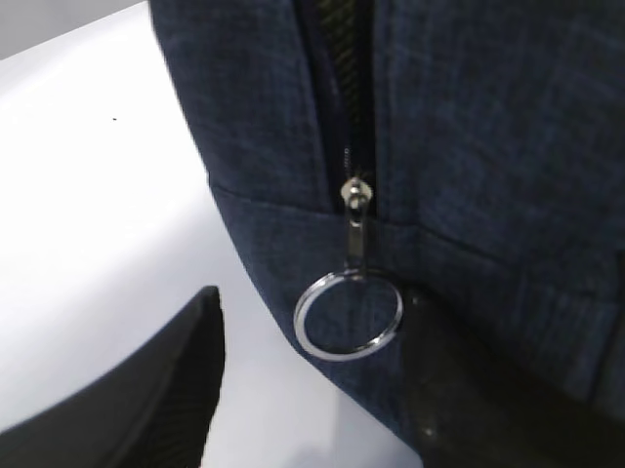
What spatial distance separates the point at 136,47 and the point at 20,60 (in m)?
0.161

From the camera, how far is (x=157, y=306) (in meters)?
0.227

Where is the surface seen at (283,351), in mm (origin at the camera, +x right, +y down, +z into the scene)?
(-12, 54, 190)

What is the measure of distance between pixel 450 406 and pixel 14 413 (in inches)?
7.63

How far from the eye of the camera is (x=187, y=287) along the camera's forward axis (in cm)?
23.3

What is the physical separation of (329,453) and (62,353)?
0.135m

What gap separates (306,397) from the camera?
17.4 centimetres

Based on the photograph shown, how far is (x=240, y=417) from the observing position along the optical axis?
0.174 metres

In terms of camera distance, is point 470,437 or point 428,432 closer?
point 470,437

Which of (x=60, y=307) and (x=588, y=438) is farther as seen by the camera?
(x=60, y=307)

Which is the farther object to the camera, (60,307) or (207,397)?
(60,307)

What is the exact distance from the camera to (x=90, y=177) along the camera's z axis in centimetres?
33.2

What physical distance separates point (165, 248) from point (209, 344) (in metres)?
0.165

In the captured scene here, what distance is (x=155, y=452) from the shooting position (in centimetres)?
7.3

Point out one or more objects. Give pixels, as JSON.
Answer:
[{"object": "lunch bag", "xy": [469, 147]}]

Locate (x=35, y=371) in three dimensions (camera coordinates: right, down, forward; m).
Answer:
(-0.124, 0.069, 0.214)

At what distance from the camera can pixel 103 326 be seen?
22.5 centimetres

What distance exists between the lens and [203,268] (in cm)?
24.0
